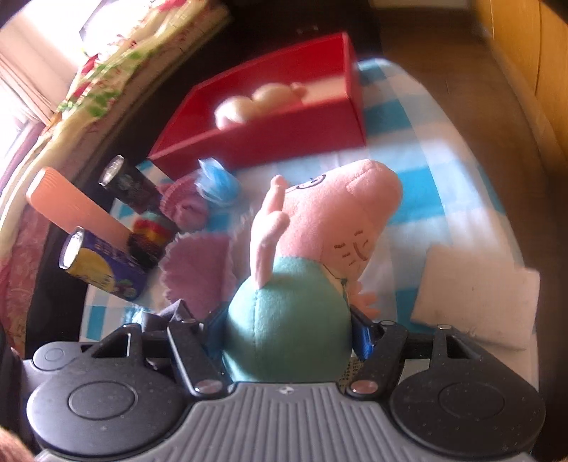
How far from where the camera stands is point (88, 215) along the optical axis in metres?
0.271

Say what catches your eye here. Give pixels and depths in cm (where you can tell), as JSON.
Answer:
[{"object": "purple-grey cloth", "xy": [206, 269]}, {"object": "pink pig plush", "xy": [319, 227], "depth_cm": 11.6}, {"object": "orange ribbed tube", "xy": [74, 210], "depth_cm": 25.0}]

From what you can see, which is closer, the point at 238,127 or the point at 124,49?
the point at 238,127

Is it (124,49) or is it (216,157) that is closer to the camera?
(216,157)

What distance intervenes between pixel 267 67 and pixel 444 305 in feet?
1.253

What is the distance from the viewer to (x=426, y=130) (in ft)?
0.741

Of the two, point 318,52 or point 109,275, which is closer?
point 109,275

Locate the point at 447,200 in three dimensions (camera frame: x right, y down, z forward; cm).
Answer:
(13.6, -3.9, 19.1)

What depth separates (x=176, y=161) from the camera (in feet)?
1.014

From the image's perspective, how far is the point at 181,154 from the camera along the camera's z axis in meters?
0.295

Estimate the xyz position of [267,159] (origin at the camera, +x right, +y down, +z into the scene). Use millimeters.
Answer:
(-21, -100, 289)

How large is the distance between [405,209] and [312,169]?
0.108 metres

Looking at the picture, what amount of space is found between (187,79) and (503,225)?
0.883 m

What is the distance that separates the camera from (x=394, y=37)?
76.8cm

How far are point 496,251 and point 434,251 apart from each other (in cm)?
5.7

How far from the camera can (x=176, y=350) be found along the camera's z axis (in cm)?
7.1

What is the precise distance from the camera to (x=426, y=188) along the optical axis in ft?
0.668

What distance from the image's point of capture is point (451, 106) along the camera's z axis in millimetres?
529
